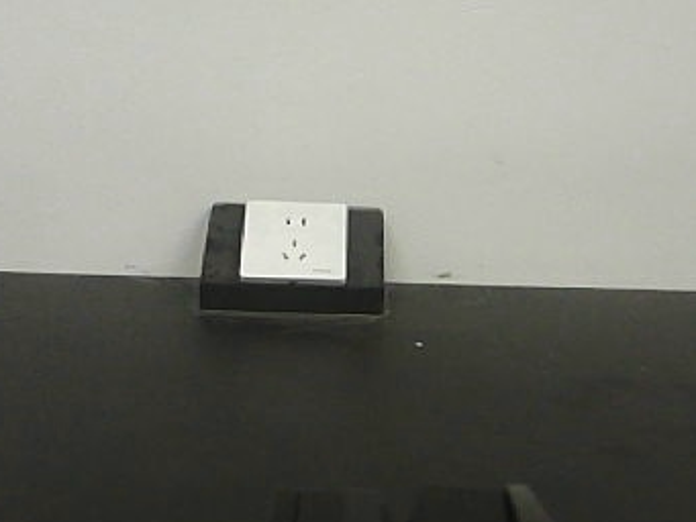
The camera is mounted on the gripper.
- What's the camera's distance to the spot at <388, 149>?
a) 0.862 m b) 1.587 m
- a) 0.862 m
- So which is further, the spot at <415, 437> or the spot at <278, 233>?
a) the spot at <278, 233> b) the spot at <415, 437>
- a) the spot at <278, 233>
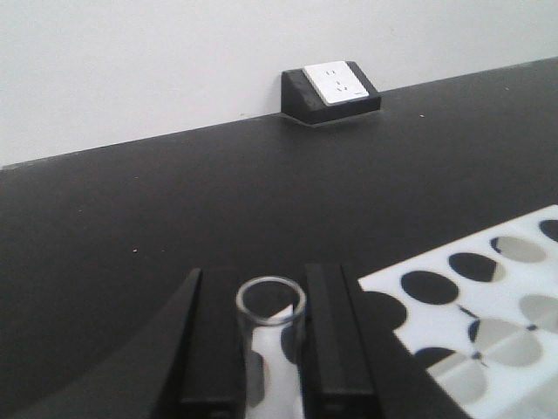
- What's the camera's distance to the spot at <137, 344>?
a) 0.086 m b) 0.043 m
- a) 0.086 m
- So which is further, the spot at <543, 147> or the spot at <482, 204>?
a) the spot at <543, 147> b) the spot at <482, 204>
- a) the spot at <543, 147>
